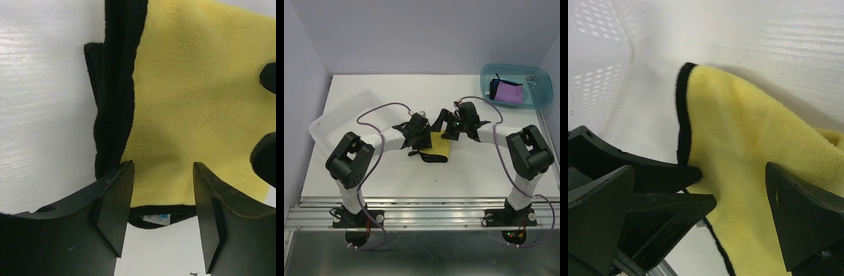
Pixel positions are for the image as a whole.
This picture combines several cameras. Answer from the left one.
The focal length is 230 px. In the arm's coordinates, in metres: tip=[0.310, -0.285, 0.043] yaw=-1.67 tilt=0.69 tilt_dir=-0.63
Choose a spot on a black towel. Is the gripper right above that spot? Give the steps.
Black towel: pixel (116, 86)
Where the gripper would land: (157, 160)
Gap right in the picture ≈ -0.027 m
Gap up in the picture ≈ 0.053 m
Picture right, in the arm's axes = (cos(yaw), sin(yaw)) = (cos(-1.67), sin(-1.67)) = (-0.099, -0.995)
Picture up, in the arm's axes = (-sin(yaw), cos(yaw)) = (0.995, -0.099)
Move = gap right × picture right + gap up × picture up = -0.027 × (-0.099, -0.995) + 0.053 × (0.995, -0.099) = (0.055, 0.022) m
Target = tip + move = (0.310, -0.285) + (0.055, 0.022) = (0.365, -0.263) m
Length of the move = √(0.055² + 0.022²) = 0.059 m
Lined up (within 0.02 m)? 0.059 ≥ 0.02, so no
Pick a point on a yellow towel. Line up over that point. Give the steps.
Yellow towel: pixel (204, 97)
Where the gripper would land: (157, 160)
Gap right in the picture ≈ 0.035 m
Gap up in the picture ≈ 0.041 m
Picture right, in the arm's axes = (cos(yaw), sin(yaw)) = (cos(-1.67), sin(-1.67)) = (-0.099, -0.995)
Picture up, in the arm's axes = (-sin(yaw), cos(yaw)) = (0.995, -0.099)
Move = gap right × picture right + gap up × picture up = 0.035 × (-0.099, -0.995) + 0.041 × (0.995, -0.099) = (0.037, -0.039) m
Target = tip + move = (0.310, -0.285) + (0.037, -0.039) = (0.347, -0.324) m
Length of the move = √(0.037² + (-0.039)²) = 0.054 m
Lined up before the move (within 0.02 m)? 0.054 ≥ 0.02, so no
